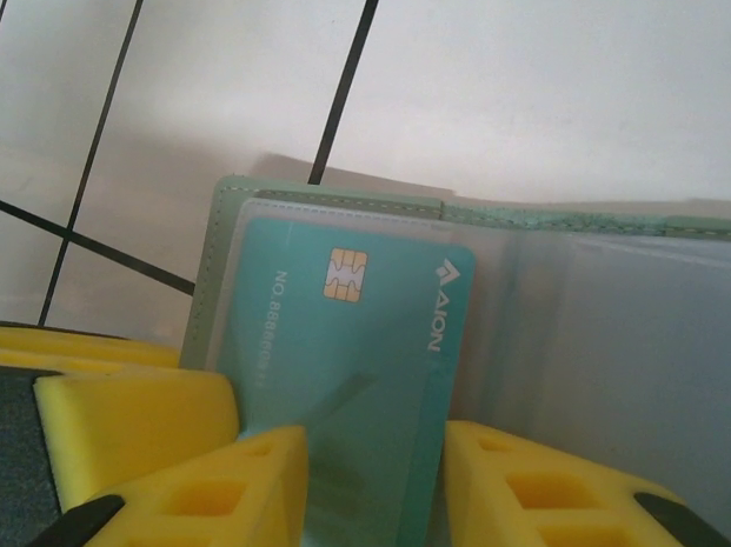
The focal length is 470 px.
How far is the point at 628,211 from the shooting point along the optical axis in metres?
0.090

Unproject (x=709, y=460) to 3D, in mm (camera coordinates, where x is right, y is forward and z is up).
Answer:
(60, 80, -32)

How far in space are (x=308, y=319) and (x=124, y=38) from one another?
142 mm

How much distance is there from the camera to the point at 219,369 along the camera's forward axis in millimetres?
108

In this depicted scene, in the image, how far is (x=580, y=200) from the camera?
9.4 cm

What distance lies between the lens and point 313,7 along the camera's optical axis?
13.2cm

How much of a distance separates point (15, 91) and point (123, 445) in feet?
0.654

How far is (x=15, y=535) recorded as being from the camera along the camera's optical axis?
6.7 centimetres

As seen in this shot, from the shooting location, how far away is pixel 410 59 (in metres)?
0.116

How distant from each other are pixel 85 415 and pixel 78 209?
0.409ft

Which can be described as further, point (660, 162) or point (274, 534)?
point (660, 162)

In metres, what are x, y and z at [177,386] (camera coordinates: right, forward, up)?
(-0.036, 0.088, -0.022)

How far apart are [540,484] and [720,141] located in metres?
0.070

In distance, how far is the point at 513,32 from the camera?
10.5 cm

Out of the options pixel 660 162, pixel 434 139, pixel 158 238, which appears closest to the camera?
pixel 660 162

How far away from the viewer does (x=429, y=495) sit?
89 mm

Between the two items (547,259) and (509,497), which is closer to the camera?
(509,497)

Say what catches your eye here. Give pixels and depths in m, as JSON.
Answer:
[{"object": "teal credit card", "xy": [353, 331], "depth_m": 0.097}, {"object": "card holder", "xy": [600, 319], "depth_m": 0.090}]
